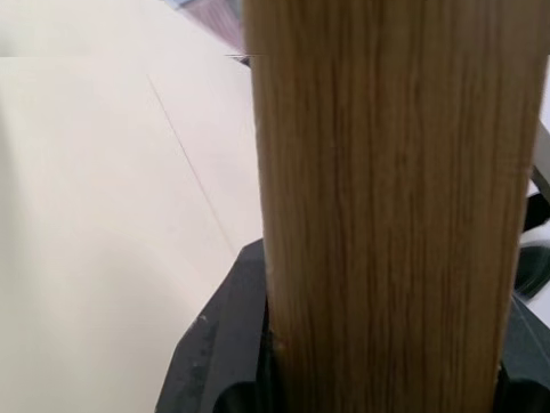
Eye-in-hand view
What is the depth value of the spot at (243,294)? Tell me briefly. Roughly 0.071m from the viewpoint.
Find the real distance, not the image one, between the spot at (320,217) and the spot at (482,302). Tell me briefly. Roughly 0.023m in a straight line.
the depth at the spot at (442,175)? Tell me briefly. Approximately 0.050m.
